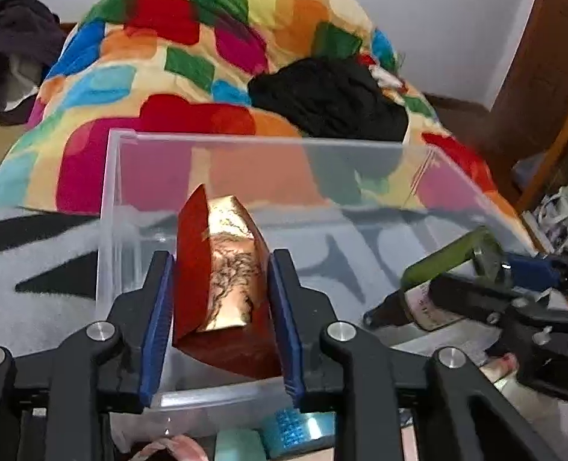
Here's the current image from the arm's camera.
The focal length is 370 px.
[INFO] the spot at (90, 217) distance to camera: 24 centimetres
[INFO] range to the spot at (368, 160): 28 centimetres
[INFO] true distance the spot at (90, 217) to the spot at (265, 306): 19 centimetres
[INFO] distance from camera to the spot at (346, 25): 81 centimetres
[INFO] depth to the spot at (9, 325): 16 centimetres
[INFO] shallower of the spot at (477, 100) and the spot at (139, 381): the spot at (139, 381)
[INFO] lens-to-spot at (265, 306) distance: 11 centimetres
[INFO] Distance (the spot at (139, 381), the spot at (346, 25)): 93 centimetres
